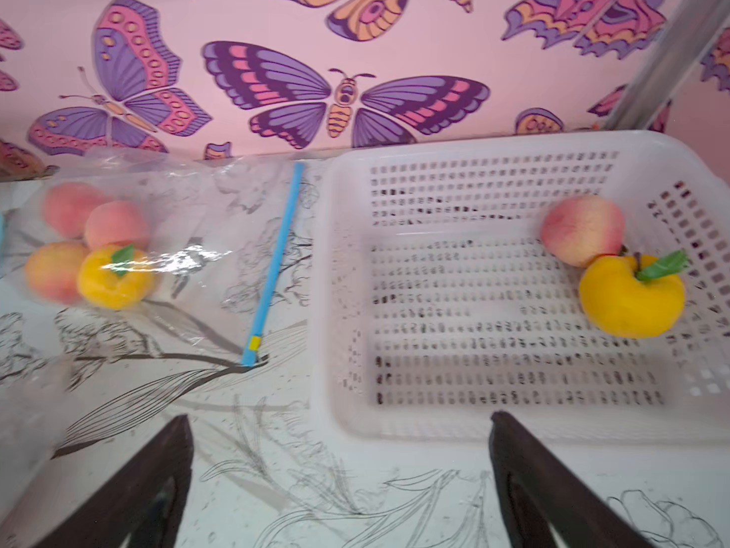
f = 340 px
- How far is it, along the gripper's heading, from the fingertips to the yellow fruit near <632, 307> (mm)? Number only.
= 170
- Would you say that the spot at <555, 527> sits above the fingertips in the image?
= no
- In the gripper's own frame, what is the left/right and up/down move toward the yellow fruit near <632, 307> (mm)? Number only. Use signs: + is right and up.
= 245, -84
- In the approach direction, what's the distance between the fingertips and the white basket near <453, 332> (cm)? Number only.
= 21.2
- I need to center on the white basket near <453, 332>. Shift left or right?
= right
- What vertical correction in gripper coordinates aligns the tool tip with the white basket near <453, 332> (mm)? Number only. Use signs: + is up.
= -145
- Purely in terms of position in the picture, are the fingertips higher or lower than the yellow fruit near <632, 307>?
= lower
